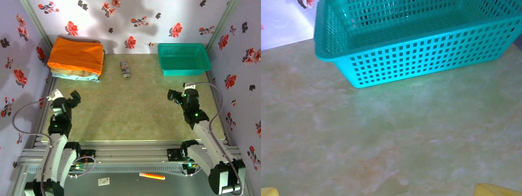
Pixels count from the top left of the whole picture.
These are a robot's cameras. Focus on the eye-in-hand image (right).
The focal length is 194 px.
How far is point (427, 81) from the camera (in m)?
0.356
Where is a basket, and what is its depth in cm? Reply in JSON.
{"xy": [420, 44], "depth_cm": 28.8}
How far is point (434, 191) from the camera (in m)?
0.248
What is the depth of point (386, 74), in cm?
34.1
